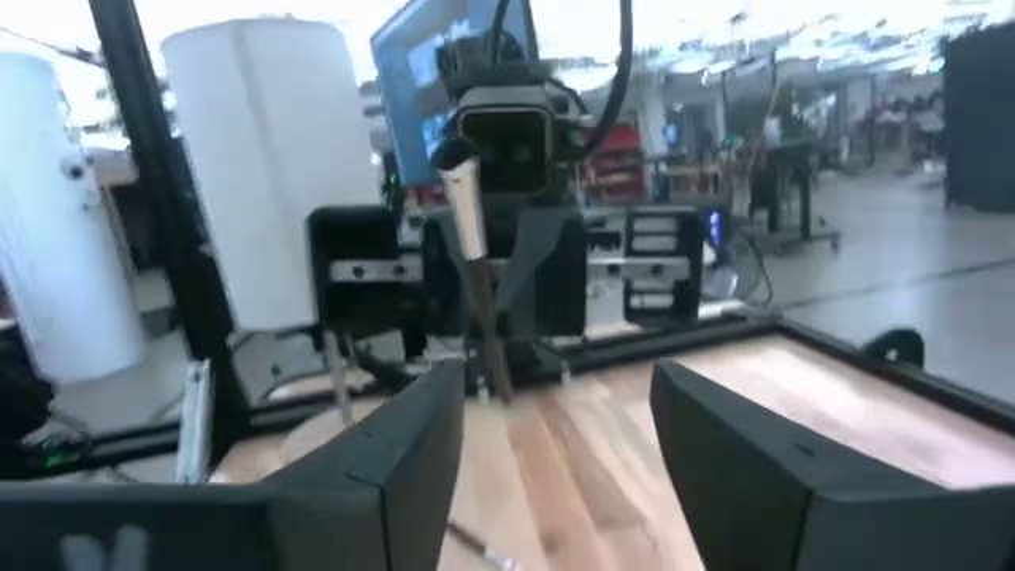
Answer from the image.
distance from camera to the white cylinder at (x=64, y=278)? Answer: 136.0 in or so.
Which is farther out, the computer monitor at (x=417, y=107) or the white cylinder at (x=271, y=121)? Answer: It's the computer monitor.
